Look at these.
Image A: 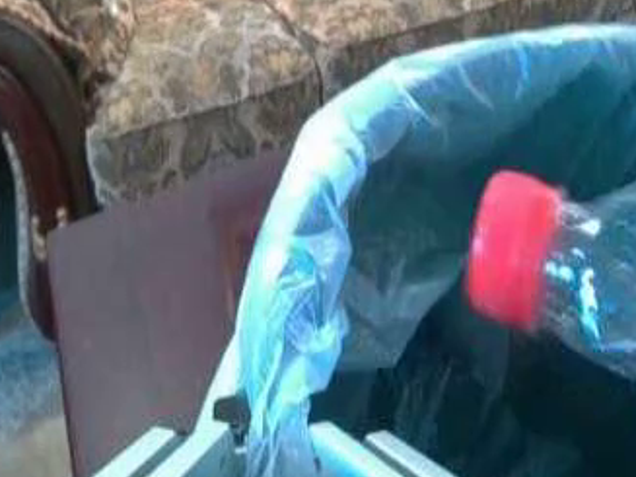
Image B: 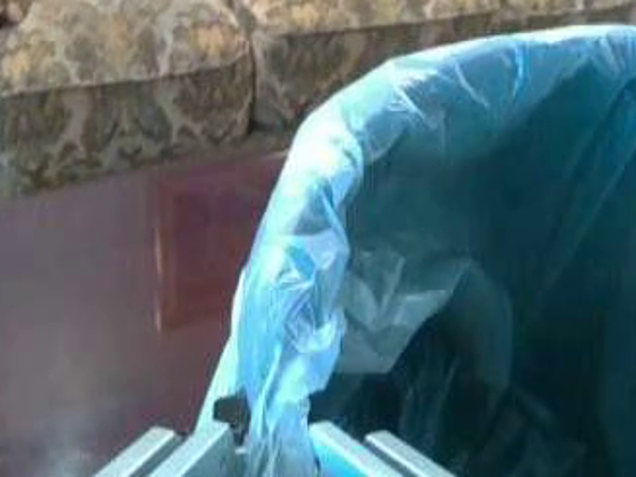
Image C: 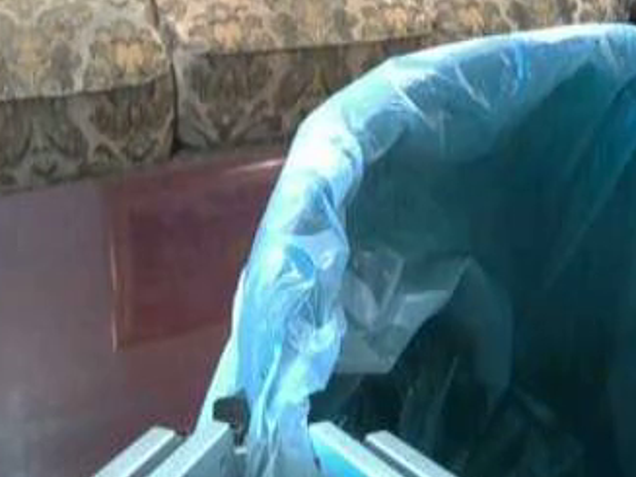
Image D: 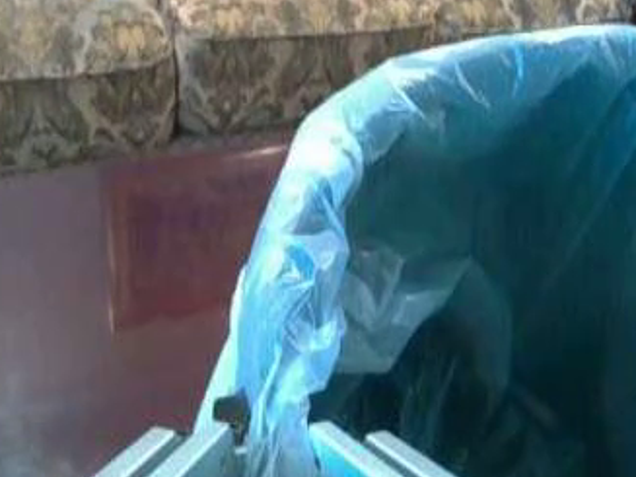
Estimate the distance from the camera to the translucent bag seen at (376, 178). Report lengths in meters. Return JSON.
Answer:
{"result_m": 0.25}
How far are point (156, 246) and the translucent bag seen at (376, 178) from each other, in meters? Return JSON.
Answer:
{"result_m": 0.52}
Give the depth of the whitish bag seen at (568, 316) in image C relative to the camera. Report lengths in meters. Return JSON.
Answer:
{"result_m": 0.31}
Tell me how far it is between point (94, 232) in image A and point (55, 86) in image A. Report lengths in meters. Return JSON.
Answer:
{"result_m": 0.45}
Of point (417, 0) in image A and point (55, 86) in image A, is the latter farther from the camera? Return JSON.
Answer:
{"result": false}
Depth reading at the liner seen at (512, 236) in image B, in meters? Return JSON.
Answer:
{"result_m": 0.30}
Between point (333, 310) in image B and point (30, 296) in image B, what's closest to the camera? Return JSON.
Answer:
{"result": "point (333, 310) in image B"}
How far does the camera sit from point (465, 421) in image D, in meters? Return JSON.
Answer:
{"result_m": 0.33}
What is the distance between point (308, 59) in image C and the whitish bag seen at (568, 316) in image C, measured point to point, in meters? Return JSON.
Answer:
{"result_m": 0.99}
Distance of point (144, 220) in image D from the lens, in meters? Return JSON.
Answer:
{"result_m": 0.74}
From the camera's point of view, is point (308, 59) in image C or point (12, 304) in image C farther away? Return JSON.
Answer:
{"result": "point (308, 59) in image C"}
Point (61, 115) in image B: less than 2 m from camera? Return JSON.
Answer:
{"result": true}
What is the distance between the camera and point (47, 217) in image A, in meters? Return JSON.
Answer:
{"result_m": 1.29}
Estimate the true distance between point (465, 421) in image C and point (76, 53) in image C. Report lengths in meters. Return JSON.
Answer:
{"result_m": 0.99}
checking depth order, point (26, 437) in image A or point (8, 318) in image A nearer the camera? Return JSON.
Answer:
{"result": "point (26, 437) in image A"}
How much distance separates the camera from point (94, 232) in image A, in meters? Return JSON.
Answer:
{"result_m": 0.89}
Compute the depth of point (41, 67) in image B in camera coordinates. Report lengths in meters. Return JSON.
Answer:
{"result_m": 1.07}
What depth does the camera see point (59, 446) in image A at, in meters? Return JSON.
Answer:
{"result_m": 1.30}
